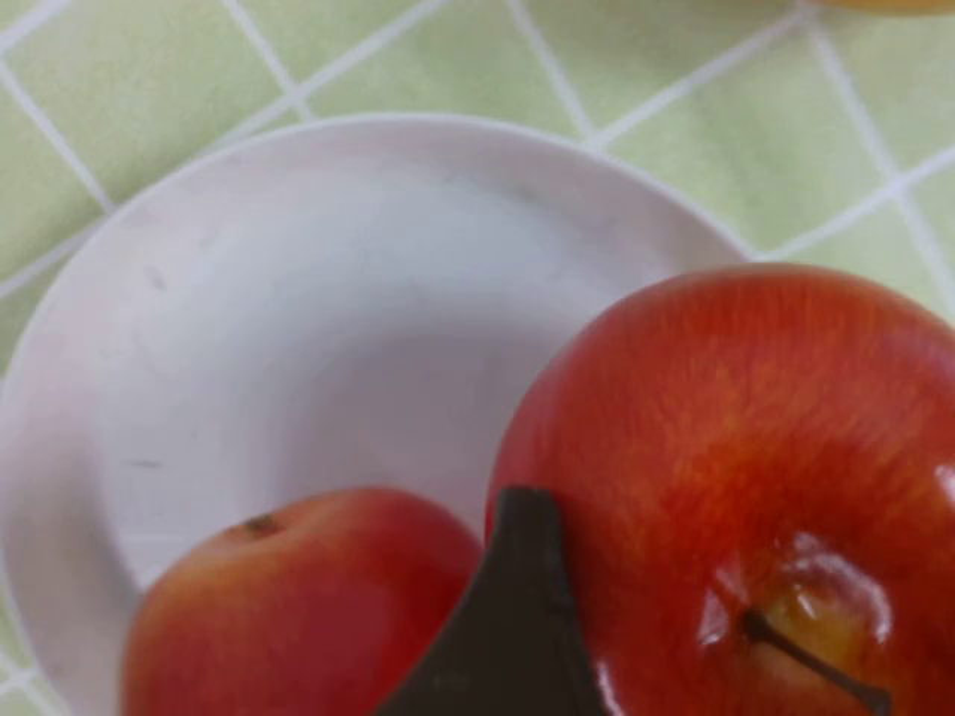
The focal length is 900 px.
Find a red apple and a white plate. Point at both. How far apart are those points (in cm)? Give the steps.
Red apple: at (740, 439), depth ≈ 10.0 cm
White plate: at (330, 306), depth ≈ 19.4 cm
Difference across the image ≈ 6.4 cm
Depth difference = 19.4 - 10.0 = 9.4 cm
Distance = √(difference across the image² + depth difference²) = √(6.4² + 9.4²) = 11.4 cm
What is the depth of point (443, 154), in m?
0.18
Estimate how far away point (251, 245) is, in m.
0.19
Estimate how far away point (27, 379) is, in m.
0.19
